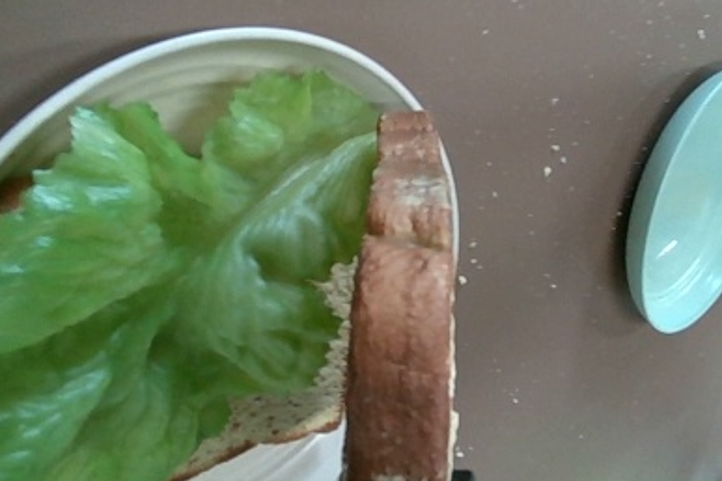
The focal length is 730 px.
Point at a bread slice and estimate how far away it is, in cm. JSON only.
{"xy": [400, 431], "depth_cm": 12.1}
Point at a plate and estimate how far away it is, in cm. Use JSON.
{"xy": [711, 166], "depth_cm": 53.8}
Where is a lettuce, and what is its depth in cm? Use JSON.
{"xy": [152, 295], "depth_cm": 20.5}
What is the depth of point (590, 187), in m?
0.431
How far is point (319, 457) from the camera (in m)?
0.309
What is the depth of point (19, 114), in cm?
19.6
